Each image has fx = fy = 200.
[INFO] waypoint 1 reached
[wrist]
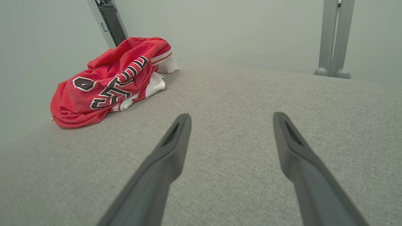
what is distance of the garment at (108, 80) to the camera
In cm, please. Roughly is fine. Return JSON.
{"estimate_cm": 36}
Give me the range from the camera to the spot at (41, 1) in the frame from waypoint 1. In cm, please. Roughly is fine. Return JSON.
{"estimate_cm": 69}
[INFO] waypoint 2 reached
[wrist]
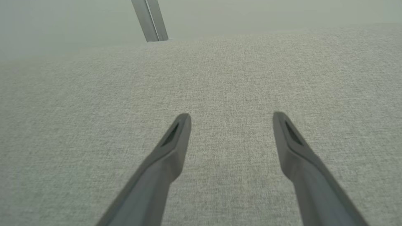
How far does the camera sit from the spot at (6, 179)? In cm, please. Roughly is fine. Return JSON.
{"estimate_cm": 16}
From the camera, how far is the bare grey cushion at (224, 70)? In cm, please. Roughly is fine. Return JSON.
{"estimate_cm": 23}
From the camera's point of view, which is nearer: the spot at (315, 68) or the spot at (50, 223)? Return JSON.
{"estimate": "spot at (50, 223)"}
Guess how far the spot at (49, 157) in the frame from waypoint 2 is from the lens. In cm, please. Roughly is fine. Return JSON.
{"estimate_cm": 17}
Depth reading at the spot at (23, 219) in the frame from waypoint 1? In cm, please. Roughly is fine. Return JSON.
{"estimate_cm": 26}
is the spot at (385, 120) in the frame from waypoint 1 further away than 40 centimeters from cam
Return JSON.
{"estimate": false}
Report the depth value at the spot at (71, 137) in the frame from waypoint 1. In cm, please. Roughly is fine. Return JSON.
{"estimate_cm": 36}
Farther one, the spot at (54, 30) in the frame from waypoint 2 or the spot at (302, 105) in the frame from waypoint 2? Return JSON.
{"estimate": "spot at (54, 30) in the frame from waypoint 2"}
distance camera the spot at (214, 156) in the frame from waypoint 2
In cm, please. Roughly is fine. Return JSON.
{"estimate_cm": 15}
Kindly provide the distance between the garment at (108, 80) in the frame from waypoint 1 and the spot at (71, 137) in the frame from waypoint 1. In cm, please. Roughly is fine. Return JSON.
{"estimate_cm": 11}
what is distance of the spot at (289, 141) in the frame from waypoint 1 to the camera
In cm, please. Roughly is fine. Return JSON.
{"estimate_cm": 8}
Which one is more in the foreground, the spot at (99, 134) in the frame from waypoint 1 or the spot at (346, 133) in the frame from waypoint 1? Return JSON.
{"estimate": "spot at (346, 133) in the frame from waypoint 1"}
